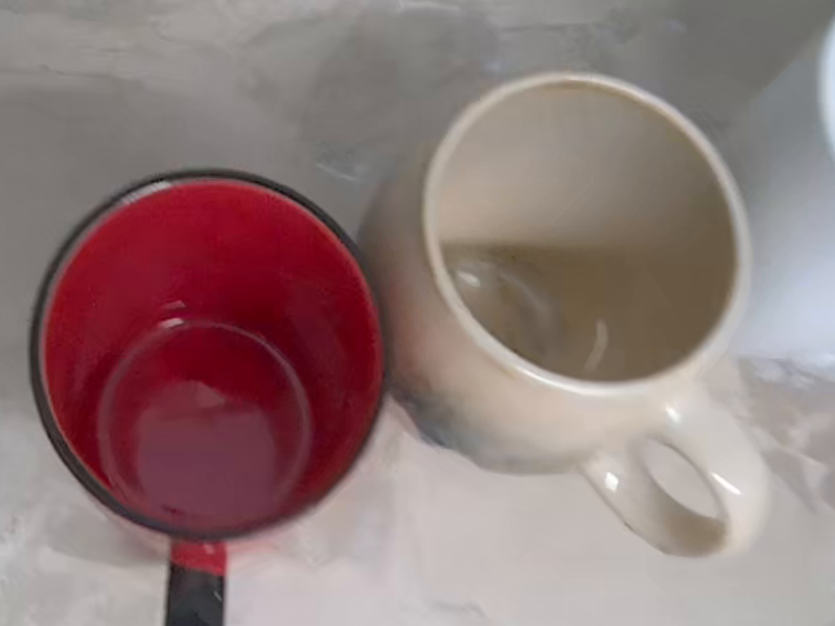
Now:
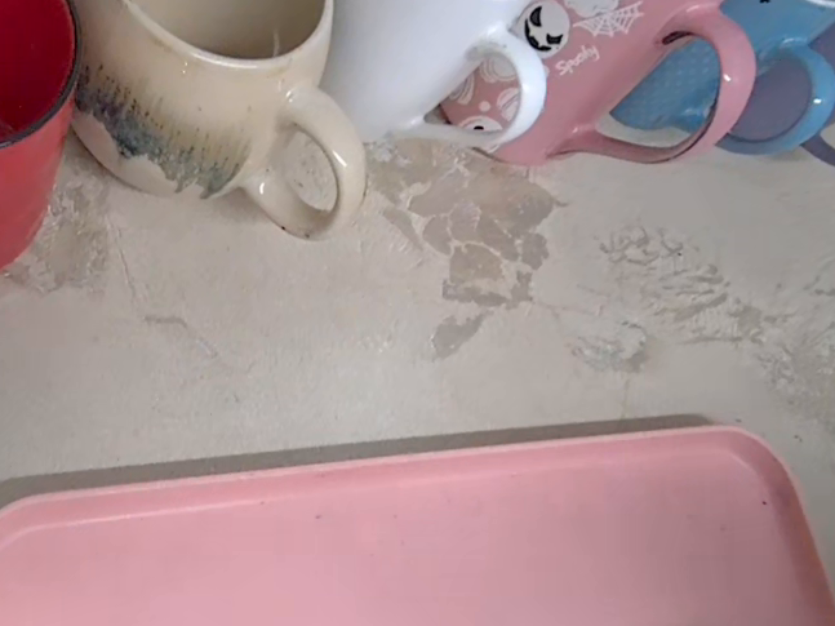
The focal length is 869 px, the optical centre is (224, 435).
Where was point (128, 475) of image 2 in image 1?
out of view
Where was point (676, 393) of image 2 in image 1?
out of view
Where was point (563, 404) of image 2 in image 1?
out of view
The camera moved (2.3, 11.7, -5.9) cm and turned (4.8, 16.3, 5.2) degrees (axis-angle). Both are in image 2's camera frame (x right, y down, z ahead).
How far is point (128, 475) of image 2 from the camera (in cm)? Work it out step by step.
In image 1: out of view, so can't triangulate
Depth by eye ≈ 32.6 cm
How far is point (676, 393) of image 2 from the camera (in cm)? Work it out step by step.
In image 1: out of view, so can't triangulate
Depth by eye ≈ 41.9 cm
